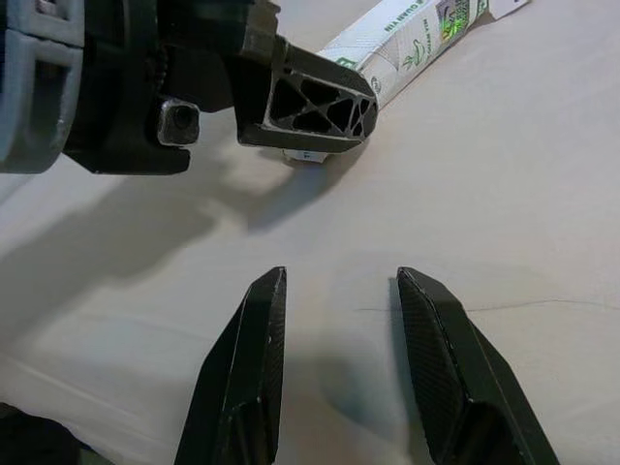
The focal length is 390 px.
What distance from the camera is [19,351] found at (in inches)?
6.61

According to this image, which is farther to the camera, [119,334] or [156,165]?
[119,334]

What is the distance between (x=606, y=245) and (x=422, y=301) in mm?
59

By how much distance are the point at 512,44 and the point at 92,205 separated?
229mm

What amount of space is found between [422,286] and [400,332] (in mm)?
21

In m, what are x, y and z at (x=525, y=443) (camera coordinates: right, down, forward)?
(0.034, 0.034, 0.061)

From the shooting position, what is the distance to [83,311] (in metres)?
0.17

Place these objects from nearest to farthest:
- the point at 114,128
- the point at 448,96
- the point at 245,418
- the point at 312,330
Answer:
the point at 245,418
the point at 114,128
the point at 312,330
the point at 448,96

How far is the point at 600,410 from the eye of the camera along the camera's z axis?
0.274 ft

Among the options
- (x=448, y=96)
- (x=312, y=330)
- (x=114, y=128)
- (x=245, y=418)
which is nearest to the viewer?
(x=245, y=418)

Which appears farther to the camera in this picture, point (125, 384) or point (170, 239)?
point (170, 239)

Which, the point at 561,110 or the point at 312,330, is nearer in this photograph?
the point at 312,330

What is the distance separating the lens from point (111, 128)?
9.4cm

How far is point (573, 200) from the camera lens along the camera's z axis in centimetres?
11.8

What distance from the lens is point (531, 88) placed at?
0.16 metres

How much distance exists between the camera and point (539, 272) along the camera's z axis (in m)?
0.11

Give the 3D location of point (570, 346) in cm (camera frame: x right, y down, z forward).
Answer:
(6.3, 2.8, 9.3)

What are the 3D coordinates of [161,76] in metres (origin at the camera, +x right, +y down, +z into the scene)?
(-0.036, -0.038, 0.098)

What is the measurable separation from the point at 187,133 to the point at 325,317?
66 mm

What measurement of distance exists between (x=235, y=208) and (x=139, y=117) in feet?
0.26

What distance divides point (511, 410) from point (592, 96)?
0.448ft

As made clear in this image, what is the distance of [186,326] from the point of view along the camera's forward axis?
14.3cm

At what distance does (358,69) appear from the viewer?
15.9cm
